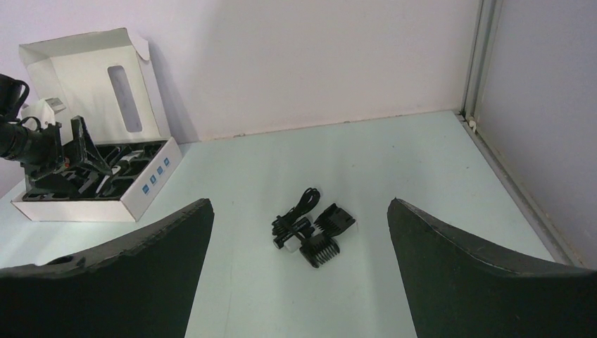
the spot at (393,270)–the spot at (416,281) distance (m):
0.33
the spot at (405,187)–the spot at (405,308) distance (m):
0.22
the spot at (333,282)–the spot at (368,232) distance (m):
0.10
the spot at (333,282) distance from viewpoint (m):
0.42
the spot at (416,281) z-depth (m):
0.11
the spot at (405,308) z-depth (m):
0.37
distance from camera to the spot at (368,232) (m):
0.47
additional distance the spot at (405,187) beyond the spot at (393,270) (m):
0.11
